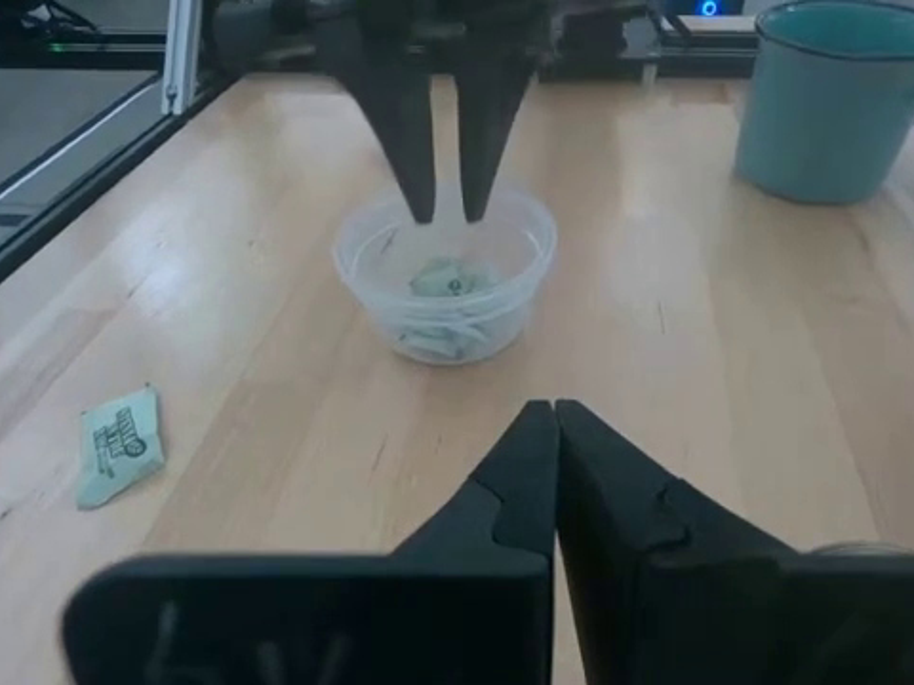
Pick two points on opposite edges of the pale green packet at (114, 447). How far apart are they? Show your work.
Real span ≈ 3.5 cm
Edge pixels: (80, 451), (159, 442)
Apparent span = √((159 − 80)² + (451 − 442)²) = 80 px
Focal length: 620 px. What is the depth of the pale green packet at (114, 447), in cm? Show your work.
Distance = focal length × real span ÷ apparent span = 620 × 3.5 ÷ 80 = 27.1 cm
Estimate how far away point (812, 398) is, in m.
0.28
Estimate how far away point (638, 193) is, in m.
0.42
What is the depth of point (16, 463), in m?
0.27
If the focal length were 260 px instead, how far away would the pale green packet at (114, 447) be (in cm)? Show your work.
Distance = focal length × real span ÷ apparent span = 260 × 3.5 ÷ 80 = 11.4 cm
